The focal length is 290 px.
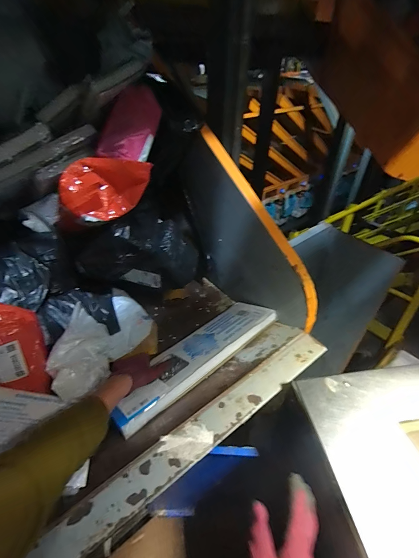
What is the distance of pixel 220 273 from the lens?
3.068ft

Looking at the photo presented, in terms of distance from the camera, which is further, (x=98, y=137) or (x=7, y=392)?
(x=98, y=137)

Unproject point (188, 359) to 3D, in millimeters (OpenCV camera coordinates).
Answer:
(-51, 193, 689)

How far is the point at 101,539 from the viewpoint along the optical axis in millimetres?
424

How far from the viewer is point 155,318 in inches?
34.75

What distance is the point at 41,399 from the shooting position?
1.736 ft

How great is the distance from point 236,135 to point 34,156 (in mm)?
535

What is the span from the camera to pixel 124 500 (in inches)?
18.13

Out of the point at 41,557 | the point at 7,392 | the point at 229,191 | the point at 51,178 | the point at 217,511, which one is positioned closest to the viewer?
the point at 41,557

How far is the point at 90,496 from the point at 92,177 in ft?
1.862

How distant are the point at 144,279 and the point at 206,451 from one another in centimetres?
47.3

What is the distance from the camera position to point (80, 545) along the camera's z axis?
416mm

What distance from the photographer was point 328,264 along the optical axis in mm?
1446

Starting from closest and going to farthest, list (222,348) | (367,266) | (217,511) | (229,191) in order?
(222,348) → (229,191) → (217,511) → (367,266)

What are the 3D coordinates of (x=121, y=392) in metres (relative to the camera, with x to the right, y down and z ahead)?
(-0.166, 0.213, 0.541)

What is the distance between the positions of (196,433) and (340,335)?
48.47 inches

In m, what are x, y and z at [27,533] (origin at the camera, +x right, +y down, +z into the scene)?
(-0.195, 0.272, 0.309)

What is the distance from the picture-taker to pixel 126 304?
0.777 m

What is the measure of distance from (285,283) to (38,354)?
0.620m

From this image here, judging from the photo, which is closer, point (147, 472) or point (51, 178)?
point (147, 472)

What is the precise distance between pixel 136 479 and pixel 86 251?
0.465 metres

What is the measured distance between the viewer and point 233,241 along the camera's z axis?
0.866m

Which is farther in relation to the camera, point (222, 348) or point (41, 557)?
point (222, 348)
